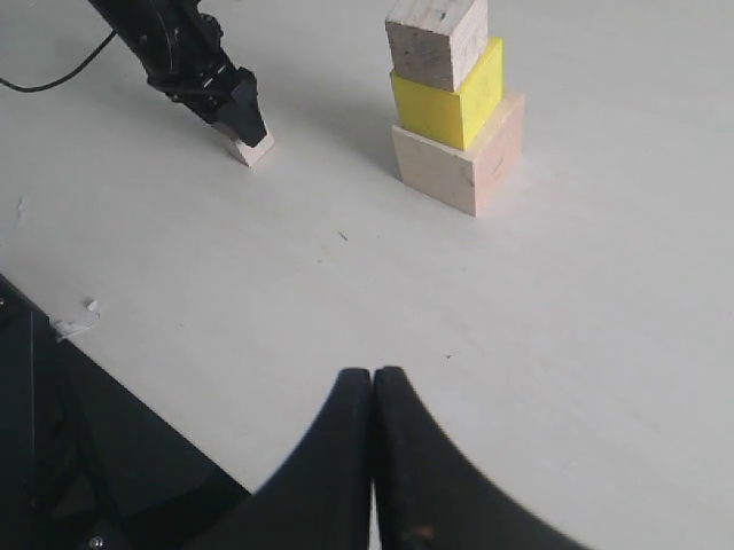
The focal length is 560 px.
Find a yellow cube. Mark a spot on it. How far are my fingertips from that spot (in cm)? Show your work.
Where the fingertips would meet: pixel (372, 412), depth ≈ 12.0 cm
Yellow cube: pixel (447, 117), depth ≈ 41.8 cm
Forward = object depth − fingertip depth = 41.8 − 12.0 = 29.8 cm
Right of the fingertips ≈ 6.0 cm
Down from the fingertips ≈ -13.4 cm
Total distance = √(forward² + right² + down²) = √(29.8² + 6.0² + (-13.4)²) = 33.2 cm
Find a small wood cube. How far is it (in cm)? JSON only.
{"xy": [437, 37], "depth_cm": 35.8}
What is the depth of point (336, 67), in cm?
63.1
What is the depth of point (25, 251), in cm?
59.2
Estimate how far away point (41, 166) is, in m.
0.650
